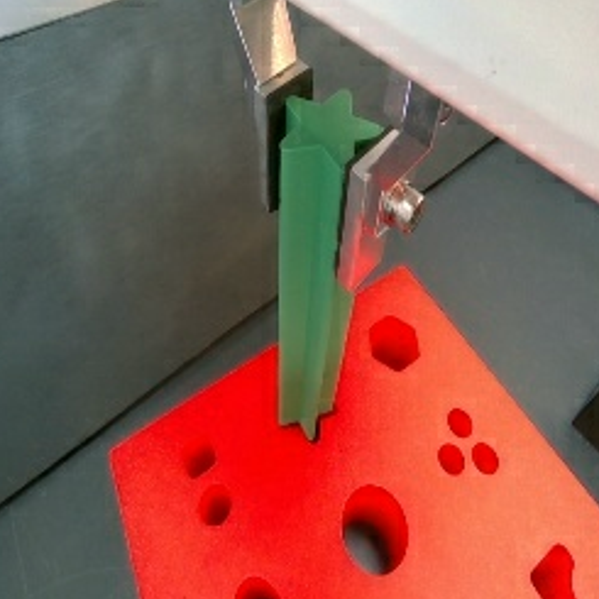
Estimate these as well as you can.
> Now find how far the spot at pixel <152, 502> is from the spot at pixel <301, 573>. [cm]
It's about 9cm.
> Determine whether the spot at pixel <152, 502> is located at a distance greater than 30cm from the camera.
Nope
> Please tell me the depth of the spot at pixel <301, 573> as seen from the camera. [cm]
20cm, roughly.
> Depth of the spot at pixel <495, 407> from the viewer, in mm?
Close to 242mm.
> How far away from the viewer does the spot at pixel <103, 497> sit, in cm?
Depth: 26cm.
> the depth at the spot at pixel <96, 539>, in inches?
Looks like 10in.
